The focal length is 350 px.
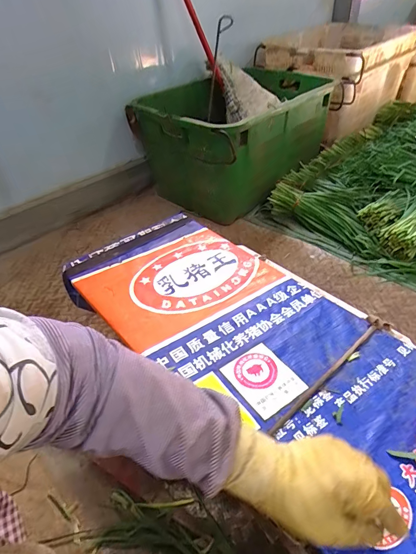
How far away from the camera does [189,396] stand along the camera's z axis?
1.017 ft

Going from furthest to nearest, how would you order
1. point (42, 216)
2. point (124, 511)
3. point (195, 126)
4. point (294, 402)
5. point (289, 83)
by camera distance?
1. point (289, 83)
2. point (42, 216)
3. point (195, 126)
4. point (124, 511)
5. point (294, 402)

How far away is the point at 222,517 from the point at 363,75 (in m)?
1.512

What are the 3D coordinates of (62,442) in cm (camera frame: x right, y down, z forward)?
(-11.6, 13.3, 27.8)

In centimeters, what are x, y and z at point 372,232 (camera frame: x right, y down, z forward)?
(49.8, -13.6, 105.1)

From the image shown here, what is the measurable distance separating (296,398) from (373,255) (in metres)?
0.699

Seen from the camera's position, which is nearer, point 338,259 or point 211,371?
point 211,371

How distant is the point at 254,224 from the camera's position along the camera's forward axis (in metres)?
1.232

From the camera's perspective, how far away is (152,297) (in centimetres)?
62.8

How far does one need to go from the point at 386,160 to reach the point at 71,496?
1.279 meters

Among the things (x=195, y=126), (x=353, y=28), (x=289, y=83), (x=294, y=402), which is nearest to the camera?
(x=294, y=402)

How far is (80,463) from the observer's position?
63.6cm

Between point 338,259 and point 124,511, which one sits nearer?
point 124,511

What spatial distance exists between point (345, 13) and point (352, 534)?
2300 mm

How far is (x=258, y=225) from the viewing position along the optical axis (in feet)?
4.024

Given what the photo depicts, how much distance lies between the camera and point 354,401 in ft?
1.520

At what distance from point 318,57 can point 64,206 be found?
109.3 cm

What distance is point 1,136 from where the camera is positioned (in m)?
1.098

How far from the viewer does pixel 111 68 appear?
1.416 meters

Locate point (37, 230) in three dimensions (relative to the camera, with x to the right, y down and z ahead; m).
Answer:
(-0.552, -0.151, 1.122)

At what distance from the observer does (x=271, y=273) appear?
0.667 metres

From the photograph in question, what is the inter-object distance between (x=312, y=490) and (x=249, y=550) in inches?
13.01

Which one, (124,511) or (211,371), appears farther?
(124,511)
